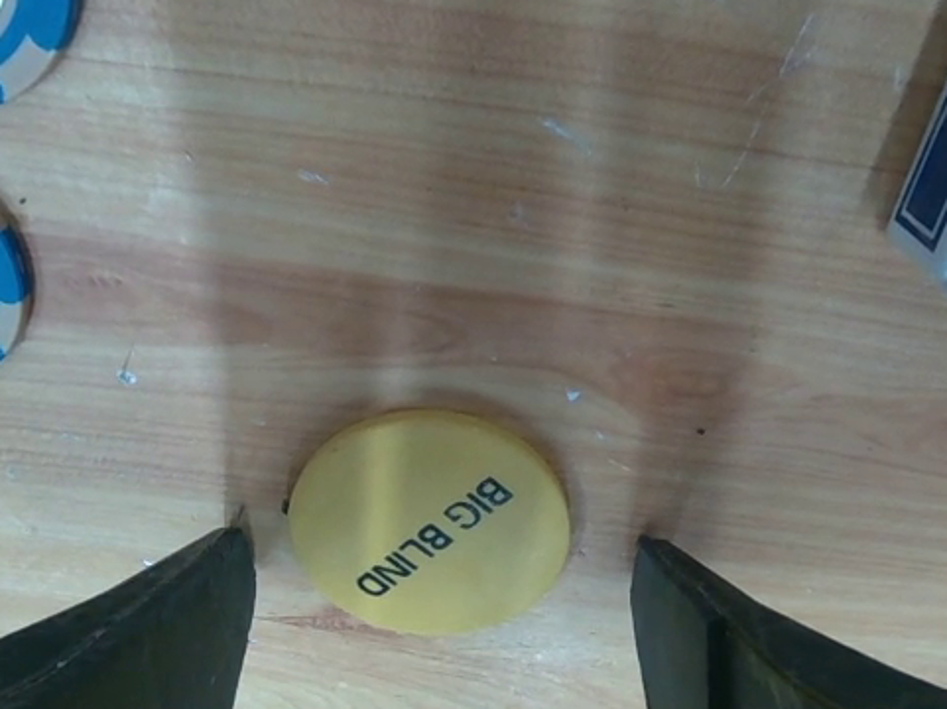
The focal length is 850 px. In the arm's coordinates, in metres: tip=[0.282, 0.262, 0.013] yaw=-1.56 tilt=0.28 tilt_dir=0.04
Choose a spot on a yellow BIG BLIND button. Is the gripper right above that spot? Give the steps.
Yellow BIG BLIND button: at (430, 524)
Where the gripper would land: (438, 548)
Gap right in the picture ≈ -0.001 m
Gap up in the picture ≈ 0.009 m
Picture right, in the arm's axes = (cos(yaw), sin(yaw)) = (cos(-1.56), sin(-1.56)) = (0.011, -1.000)
Picture up, in the arm's axes = (-sin(yaw), cos(yaw)) = (1.000, 0.011)
Move = gap right * picture right + gap up * picture up = -0.001 * (0.011, -1.000) + 0.009 * (1.000, 0.011) = (0.009, 0.001) m
Target = tip + move = (0.282, 0.262) + (0.009, 0.001) = (0.291, 0.263) m
Length of the move = sqrt(0.009^2 + 0.001^2) = 0.009 m
Lined up (within 0.02 m)? 0.009 < 0.02, so yes
